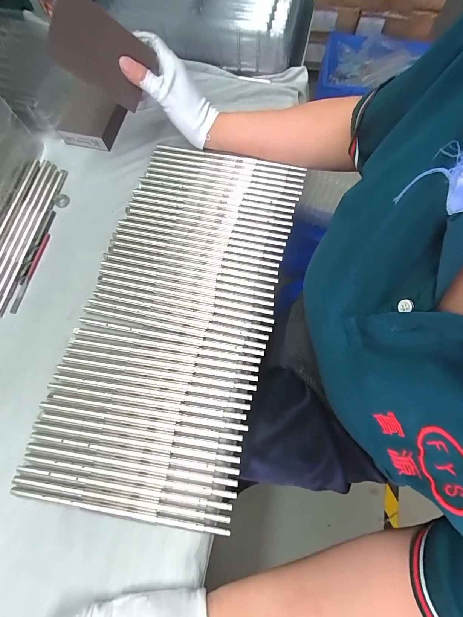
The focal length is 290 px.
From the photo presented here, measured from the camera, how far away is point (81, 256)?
0.374 metres

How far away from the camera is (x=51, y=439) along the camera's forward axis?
11.95 inches

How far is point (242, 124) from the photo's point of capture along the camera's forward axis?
366 mm

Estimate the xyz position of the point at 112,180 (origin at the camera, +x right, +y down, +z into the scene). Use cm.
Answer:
(-16.4, -17.6, 40.2)

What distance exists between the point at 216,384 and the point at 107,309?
0.503 feet

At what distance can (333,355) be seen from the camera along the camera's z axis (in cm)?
25.0

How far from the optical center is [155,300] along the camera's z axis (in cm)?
34.2

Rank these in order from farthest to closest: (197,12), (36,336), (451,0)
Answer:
(451,0)
(197,12)
(36,336)

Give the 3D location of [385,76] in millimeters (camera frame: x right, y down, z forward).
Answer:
(576, -869, 1054)

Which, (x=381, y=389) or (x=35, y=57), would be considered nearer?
(x=381, y=389)

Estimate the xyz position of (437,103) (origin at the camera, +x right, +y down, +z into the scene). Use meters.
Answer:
(0.142, -0.142, 0.194)

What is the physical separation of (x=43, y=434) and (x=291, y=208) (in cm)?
37.8

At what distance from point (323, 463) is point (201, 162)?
0.430 m

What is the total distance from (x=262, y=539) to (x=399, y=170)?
1.007 metres

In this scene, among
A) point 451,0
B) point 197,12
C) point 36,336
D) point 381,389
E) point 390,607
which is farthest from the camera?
point 451,0

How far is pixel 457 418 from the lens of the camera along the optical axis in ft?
0.555

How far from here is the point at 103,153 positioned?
0.417 metres

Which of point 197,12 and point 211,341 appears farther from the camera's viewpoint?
point 197,12

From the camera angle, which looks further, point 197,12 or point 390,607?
point 197,12

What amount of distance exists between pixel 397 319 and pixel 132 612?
312mm

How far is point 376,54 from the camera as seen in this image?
3.773 ft

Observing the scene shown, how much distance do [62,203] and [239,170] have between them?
0.794 ft

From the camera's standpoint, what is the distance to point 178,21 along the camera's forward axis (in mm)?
402
